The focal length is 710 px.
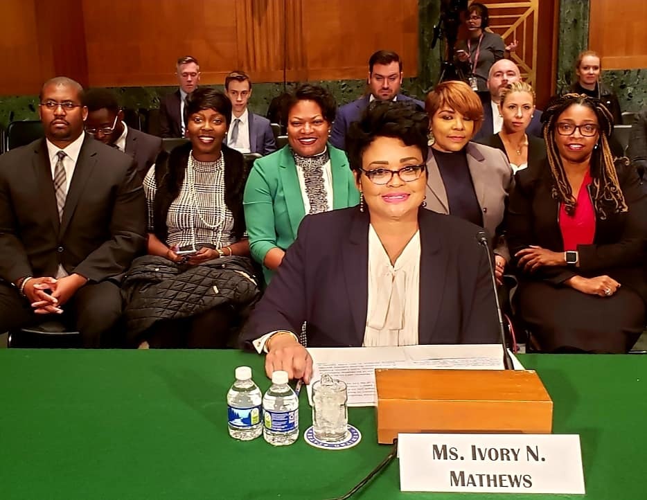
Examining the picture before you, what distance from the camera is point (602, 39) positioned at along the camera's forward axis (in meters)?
6.69

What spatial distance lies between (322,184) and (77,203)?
1.03 metres

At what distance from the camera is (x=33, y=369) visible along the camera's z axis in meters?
1.69

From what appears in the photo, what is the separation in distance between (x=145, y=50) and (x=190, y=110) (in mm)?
4279

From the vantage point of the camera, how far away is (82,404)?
1.50m

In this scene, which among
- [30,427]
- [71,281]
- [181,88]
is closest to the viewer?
[30,427]

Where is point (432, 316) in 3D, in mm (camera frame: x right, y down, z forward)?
(285, 173, 1842)

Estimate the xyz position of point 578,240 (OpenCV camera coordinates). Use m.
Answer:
(1.02, -0.04, 2.84)

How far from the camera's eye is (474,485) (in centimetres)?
117

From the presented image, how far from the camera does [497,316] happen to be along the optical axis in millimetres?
1729

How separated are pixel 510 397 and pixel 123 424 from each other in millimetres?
754

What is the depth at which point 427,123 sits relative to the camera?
6.06 feet

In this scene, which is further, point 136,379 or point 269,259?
point 269,259

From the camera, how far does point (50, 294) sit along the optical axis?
2.81m

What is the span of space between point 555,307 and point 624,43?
495cm

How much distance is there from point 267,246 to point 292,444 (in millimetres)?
1608

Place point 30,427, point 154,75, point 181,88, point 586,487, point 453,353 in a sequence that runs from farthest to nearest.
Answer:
point 154,75, point 181,88, point 453,353, point 30,427, point 586,487

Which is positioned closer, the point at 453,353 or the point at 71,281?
the point at 453,353

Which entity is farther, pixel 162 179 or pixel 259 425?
pixel 162 179

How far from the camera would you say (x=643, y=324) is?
2686mm

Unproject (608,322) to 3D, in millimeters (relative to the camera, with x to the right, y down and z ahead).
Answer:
(1067, 271, 2641)

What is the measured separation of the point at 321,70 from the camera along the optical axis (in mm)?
7031

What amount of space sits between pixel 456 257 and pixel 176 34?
5.85m
